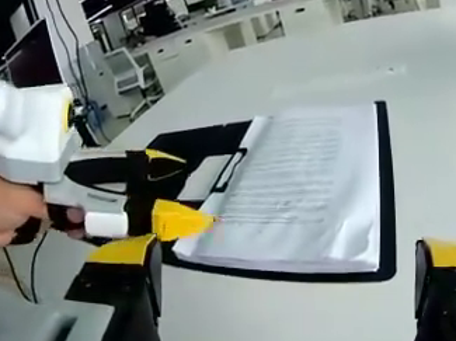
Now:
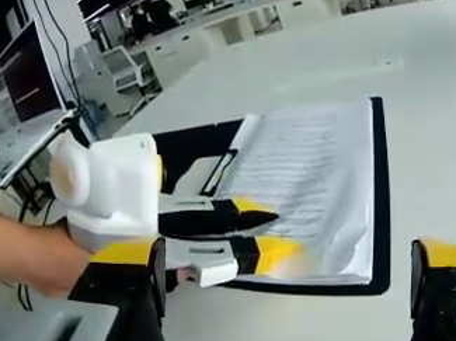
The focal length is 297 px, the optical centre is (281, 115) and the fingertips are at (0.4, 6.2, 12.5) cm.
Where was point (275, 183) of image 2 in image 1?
[284, 178]
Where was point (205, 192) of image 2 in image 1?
[217, 188]
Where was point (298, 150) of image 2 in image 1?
[305, 150]
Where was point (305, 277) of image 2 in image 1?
[313, 264]
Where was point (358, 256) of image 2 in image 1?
[365, 245]
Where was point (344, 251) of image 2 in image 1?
[351, 241]
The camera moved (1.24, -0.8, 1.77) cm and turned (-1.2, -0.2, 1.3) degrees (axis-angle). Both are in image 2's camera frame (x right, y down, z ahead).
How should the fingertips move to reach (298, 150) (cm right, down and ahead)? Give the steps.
Same point in image 1: (305, 150)
Lens distortion: small
With the camera's turn undone = (305, 150) rotated by (1.2, 0.2, -1.3) degrees = (307, 143)
Parallax in x = 307 - 298 = 9 px, too small to triangulate
Estimated depth: about 38.1 cm
Right of the camera = (x - centre x) * depth / focal length = (298 - 281) * 38.1 / 297 = 2.2 cm
Down from the camera = (y - centre y) * depth / focal length = (150 - 115) * 38.1 / 297 = 4.5 cm
From the fingertips = (right, down, depth) - fingertips = (2.2, 4.5, 38.1) - (0.4, 6.2, 12.5) = (1.8, -1.7, 25.6) cm
Between the fingers? no
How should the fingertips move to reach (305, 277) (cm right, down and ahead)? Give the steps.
Same point in image 1: (313, 264)
Lens distortion: too large to triangulate
Estimated depth: about 21.6 cm
Right of the camera: about 1.9 cm
Down from the camera: about 13.2 cm
From the fingertips = (right, down, depth) - fingertips = (1.9, 13.2, 21.6) - (0.4, 6.2, 12.5) = (1.5, 7.0, 9.1) cm
Between the fingers? no
